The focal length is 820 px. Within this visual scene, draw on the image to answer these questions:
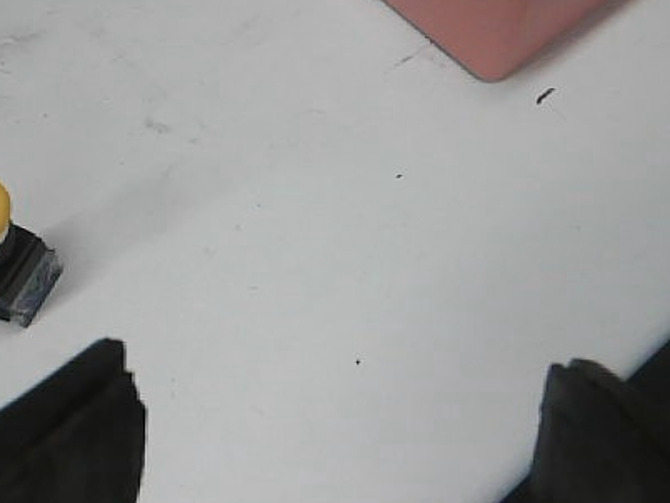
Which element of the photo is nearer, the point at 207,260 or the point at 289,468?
the point at 289,468

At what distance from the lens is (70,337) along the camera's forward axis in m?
0.39

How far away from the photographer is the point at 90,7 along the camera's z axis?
483 mm

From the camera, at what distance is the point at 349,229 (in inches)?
16.30

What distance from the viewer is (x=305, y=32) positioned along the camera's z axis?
47.5 centimetres

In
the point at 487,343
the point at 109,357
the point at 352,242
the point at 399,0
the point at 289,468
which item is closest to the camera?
the point at 109,357

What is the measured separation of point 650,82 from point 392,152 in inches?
6.19

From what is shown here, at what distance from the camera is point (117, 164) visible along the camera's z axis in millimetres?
432

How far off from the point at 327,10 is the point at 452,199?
146 mm

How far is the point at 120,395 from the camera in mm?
106

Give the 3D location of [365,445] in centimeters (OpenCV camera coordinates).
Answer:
(1.4, 8.5, 36.2)

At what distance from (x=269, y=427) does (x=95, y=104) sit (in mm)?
206

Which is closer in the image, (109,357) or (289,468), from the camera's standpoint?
(109,357)

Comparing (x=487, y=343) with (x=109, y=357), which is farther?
(x=487, y=343)

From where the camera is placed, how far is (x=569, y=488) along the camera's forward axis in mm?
105

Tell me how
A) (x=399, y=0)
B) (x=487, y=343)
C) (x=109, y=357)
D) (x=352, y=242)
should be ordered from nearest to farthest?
1. (x=109, y=357)
2. (x=487, y=343)
3. (x=352, y=242)
4. (x=399, y=0)

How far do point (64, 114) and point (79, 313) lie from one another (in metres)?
0.12

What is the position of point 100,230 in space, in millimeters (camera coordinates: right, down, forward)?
(-117, -11, 413)

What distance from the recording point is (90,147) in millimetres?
437

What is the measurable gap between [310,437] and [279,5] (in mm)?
259

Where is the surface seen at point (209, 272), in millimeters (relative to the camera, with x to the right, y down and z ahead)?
(-62, 10, 402)

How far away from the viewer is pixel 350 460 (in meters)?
0.36

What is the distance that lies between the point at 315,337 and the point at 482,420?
8.5 cm
